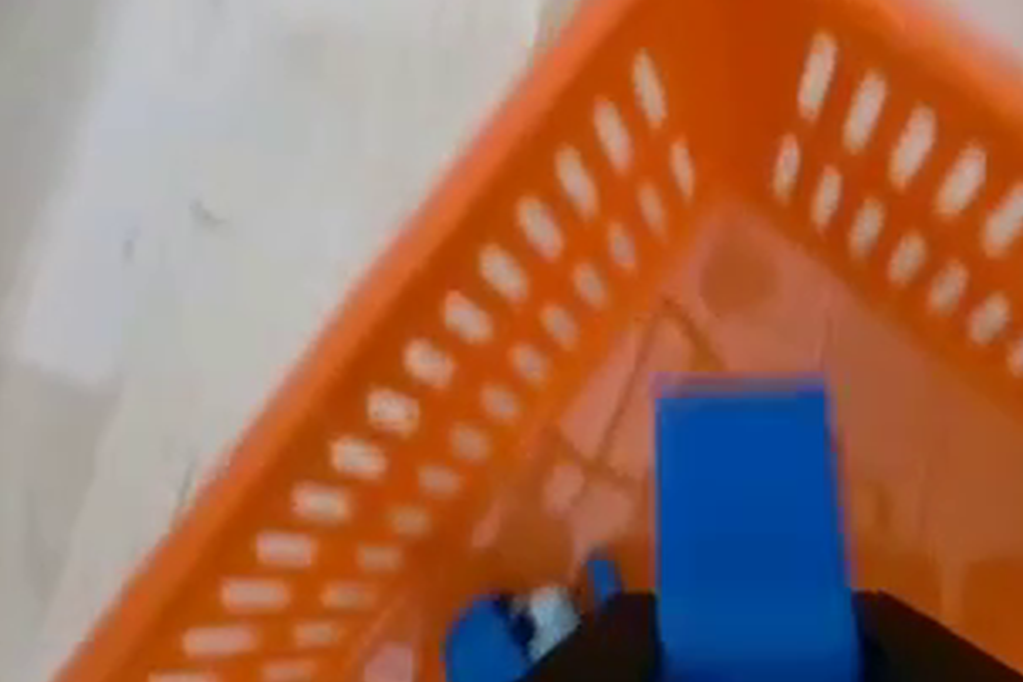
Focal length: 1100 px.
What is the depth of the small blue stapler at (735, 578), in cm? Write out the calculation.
Actual size ≈ 1.6 cm
Edges: (655, 581), (848, 576)
Size in the image = √((848 − 655)² + (581 − 576)²) = 193 px
Distance from the camera = focal length × actual size ÷ size in the image = 1100 × 1.6 ÷ 193 = 9.1 cm
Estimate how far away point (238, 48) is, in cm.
17.8
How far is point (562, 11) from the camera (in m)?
0.173
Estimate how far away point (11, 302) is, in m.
0.179
